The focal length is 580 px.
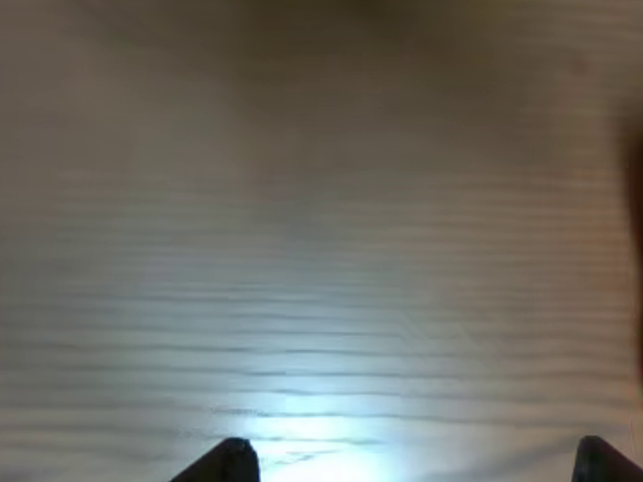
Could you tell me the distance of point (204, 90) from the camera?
0.20 metres

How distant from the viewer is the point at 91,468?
0.21 m

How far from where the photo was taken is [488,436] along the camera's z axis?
222 millimetres

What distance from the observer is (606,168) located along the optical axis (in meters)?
0.21

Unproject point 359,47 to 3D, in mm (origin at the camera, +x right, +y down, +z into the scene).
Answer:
(13, -65, 198)

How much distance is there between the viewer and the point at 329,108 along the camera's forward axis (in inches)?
7.88

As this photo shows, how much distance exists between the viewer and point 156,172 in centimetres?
20.0

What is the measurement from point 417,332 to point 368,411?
0.04 metres

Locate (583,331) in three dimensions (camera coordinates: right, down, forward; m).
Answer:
(0.104, 0.036, 0.217)

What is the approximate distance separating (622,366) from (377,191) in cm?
12.4

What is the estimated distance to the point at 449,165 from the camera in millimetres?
205

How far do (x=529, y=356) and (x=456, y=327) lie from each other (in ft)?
0.11

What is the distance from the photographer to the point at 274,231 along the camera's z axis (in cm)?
20.5

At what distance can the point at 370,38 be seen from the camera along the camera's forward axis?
19.7 cm

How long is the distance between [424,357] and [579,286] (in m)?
0.07

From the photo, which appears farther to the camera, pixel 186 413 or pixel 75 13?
pixel 186 413

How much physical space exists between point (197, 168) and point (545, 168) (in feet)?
0.41

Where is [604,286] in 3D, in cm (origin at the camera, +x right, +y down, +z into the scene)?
(11.1, 1.8, 21.5)

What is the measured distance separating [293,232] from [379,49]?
69 mm
